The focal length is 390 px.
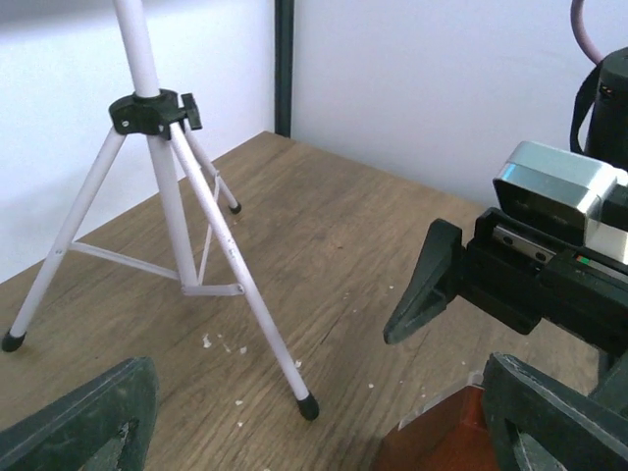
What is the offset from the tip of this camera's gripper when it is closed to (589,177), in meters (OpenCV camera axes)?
(0.108, -0.059, 0.057)

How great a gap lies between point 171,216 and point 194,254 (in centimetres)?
18.7

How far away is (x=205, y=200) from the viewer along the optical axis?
0.330 metres

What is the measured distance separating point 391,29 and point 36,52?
0.543 m

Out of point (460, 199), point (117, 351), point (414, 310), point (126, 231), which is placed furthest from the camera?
point (460, 199)

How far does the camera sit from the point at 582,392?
43.6 centimetres

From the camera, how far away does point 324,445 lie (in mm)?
376

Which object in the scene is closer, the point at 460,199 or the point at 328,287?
the point at 328,287

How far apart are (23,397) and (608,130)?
547mm

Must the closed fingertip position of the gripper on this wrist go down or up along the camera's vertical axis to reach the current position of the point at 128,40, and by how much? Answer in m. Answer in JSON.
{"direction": "up", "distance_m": 0.182}

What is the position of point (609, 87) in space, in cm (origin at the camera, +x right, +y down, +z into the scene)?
(15.6, -8.1, 20.3)

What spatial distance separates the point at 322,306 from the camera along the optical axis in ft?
1.669

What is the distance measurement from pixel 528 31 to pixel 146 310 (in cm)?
68.3

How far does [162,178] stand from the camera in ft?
1.188

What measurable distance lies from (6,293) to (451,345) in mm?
572

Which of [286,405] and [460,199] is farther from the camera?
[460,199]

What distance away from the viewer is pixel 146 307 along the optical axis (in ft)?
1.603

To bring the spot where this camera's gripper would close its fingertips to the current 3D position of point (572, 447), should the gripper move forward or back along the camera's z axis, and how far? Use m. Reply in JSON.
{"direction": "back", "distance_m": 0.033}

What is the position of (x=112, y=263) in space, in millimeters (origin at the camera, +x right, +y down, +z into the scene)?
(-293, 35, 544)

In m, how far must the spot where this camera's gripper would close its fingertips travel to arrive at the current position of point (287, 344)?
0.379

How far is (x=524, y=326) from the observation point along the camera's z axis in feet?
0.777

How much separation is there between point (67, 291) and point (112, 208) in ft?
0.531

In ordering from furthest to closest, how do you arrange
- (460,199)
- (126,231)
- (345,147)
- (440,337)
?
(345,147) > (460,199) > (126,231) > (440,337)

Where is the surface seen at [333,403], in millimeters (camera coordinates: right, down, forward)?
(16, 176, 409)

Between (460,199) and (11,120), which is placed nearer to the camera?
(11,120)

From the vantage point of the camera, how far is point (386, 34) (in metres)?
0.697

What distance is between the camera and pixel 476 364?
455 mm
